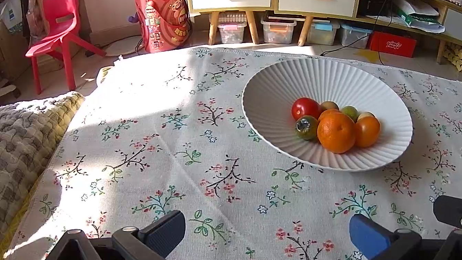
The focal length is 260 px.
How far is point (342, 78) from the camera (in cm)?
35.5
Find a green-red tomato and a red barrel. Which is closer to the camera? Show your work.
Green-red tomato: at (307, 127), depth ≈ 26.8 cm
Red barrel: at (162, 16), depth ≈ 100.9 cm
Depths: 26.8 < 100.9
Closer to the camera: green-red tomato
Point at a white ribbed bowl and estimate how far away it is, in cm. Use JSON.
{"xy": [275, 85], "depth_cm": 33.5}
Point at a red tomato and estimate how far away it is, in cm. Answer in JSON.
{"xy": [305, 108], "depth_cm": 29.7}
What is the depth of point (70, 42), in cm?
104.5
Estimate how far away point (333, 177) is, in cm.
27.1
